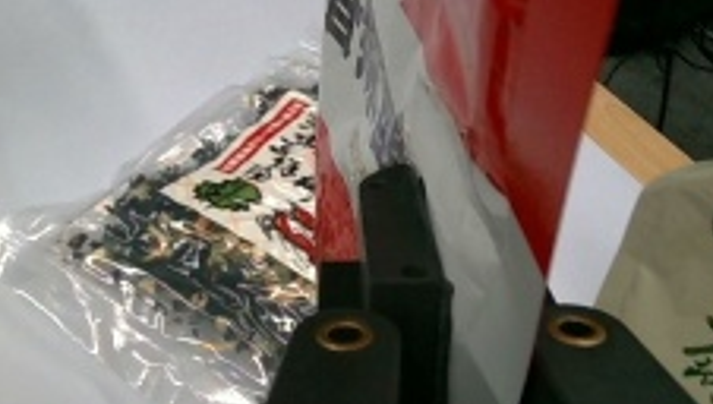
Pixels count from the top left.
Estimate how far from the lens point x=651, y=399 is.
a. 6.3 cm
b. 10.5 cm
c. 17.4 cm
a. 6.3 cm
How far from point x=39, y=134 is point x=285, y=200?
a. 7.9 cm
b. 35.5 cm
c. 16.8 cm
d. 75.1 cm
c. 16.8 cm
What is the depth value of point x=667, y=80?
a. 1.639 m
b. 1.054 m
a. 1.639 m
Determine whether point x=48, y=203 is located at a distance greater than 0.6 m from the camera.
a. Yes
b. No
b. No
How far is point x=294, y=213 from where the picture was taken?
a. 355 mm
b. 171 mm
a. 355 mm
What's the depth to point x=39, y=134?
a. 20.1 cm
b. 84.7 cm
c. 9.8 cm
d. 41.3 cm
d. 41.3 cm
